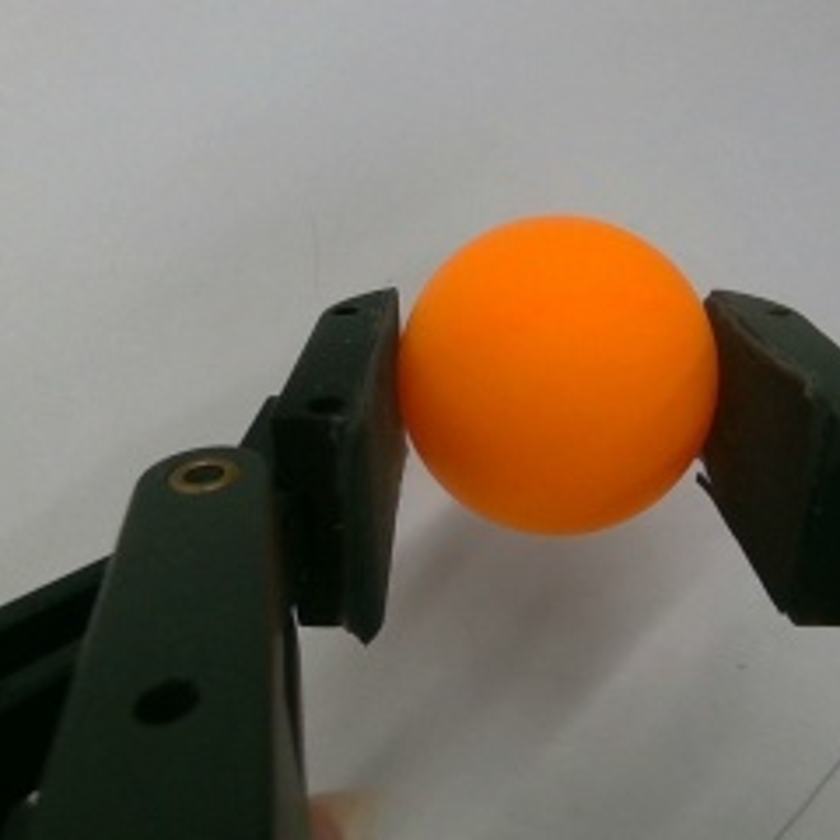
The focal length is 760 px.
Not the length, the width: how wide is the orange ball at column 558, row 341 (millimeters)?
42 mm.

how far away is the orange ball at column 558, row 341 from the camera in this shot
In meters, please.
0.093 m.

